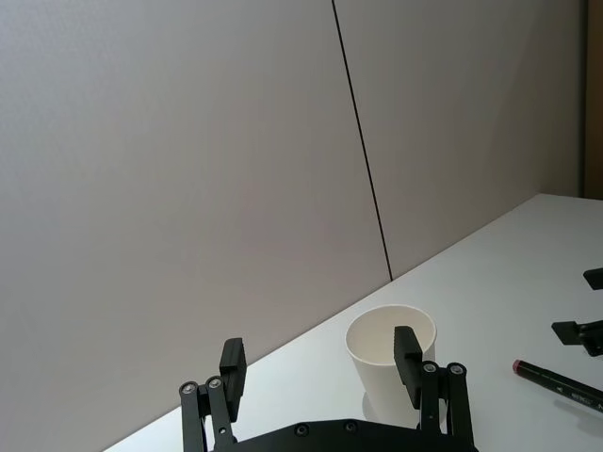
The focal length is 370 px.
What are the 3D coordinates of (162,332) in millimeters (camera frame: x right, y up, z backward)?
(-181, -145, -477)

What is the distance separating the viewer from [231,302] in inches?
20.28

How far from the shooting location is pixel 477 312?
0.523 m

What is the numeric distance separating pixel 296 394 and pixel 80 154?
0.377 m

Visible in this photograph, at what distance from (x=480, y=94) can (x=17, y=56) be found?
665mm

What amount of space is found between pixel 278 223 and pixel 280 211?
0.058 ft

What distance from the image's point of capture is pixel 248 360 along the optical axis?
1.782 ft

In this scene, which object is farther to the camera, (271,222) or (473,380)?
(271,222)

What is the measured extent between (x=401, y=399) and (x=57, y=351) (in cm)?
38.1

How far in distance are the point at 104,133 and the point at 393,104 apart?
407mm

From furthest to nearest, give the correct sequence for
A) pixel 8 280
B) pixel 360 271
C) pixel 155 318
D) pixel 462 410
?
1. pixel 360 271
2. pixel 155 318
3. pixel 8 280
4. pixel 462 410

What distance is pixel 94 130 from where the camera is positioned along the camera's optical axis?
39.8cm

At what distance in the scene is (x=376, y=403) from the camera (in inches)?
13.77

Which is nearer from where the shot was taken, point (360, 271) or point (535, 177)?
point (360, 271)

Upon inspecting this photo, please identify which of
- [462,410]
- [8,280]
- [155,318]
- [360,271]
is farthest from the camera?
[360,271]

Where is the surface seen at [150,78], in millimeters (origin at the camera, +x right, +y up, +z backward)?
(-172, 159, -414)

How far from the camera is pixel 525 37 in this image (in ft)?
2.207

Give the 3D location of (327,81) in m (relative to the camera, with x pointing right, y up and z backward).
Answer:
(0.034, 0.194, -0.518)

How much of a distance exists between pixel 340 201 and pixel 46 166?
375mm

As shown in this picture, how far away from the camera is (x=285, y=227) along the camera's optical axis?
1.745 ft

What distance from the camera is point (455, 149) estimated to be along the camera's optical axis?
2.164 feet

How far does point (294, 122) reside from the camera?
507 mm

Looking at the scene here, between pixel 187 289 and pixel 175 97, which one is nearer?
pixel 175 97
